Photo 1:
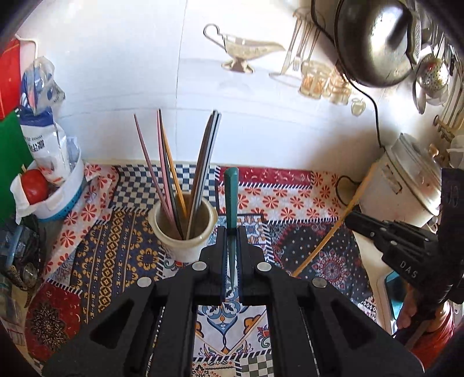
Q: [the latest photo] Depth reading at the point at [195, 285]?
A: 7.0 cm
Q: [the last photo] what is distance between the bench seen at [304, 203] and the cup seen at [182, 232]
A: 31.1 cm
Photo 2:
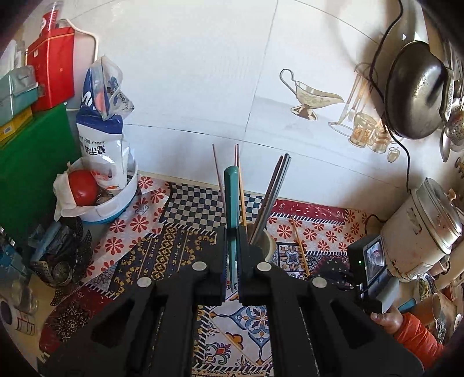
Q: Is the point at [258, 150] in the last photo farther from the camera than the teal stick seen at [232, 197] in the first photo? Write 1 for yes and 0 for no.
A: 1
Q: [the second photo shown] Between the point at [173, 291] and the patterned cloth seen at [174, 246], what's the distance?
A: 30.2 cm
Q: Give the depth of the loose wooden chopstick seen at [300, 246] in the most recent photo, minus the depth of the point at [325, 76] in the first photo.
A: 12.9 cm
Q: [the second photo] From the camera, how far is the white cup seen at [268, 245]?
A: 28.0 cm
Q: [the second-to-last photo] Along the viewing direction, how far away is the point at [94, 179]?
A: 31.1 cm
